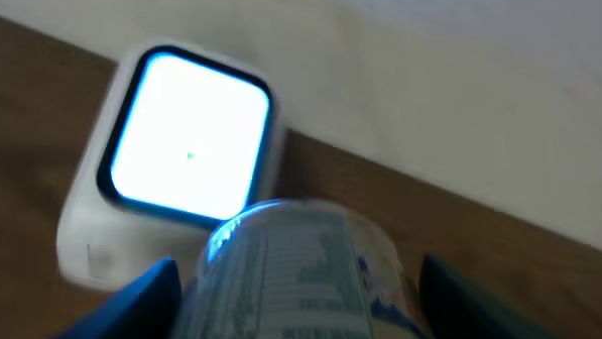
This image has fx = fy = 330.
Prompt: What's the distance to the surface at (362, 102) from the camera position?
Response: Approx. 10.2 inches.

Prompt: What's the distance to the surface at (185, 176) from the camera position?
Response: Approx. 5.9 inches.

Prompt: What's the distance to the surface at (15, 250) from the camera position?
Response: Approx. 6.7 inches.

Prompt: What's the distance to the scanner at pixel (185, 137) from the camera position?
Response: Approx. 6.1 inches.

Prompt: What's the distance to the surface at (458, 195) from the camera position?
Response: Approx. 13.6 inches.

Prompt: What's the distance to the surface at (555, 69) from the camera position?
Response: Approx. 10.1 inches.

